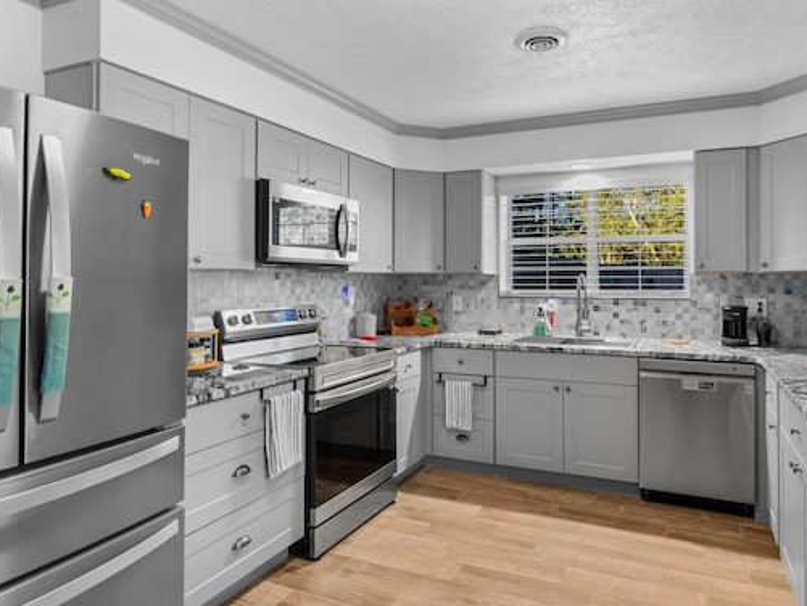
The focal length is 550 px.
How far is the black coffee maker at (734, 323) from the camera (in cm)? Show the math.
Edges: (734, 305), (734, 346)
True size: about 26.3 cm
Apparent size = 346 - 305 = 41 px
Depth = focal length * true size / apparent size = 550 * 26.3 / 41 = 352.8 cm
